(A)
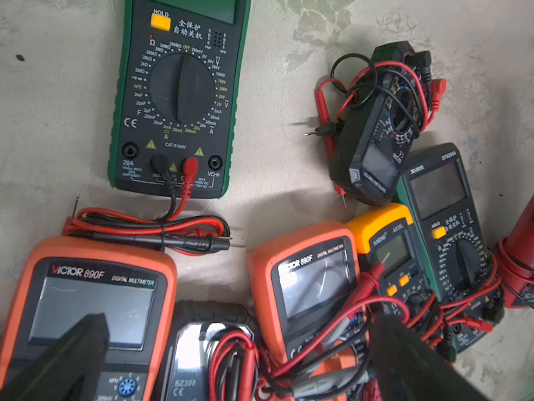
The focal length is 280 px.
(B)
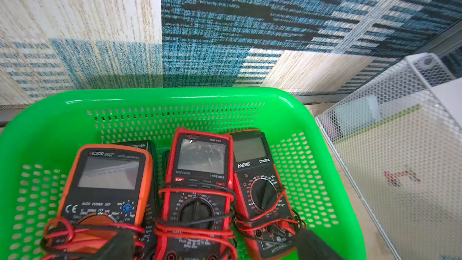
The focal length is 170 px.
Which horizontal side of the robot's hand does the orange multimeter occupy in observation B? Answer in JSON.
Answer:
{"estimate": "left"}
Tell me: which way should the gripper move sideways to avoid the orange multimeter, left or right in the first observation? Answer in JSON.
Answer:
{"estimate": "right"}
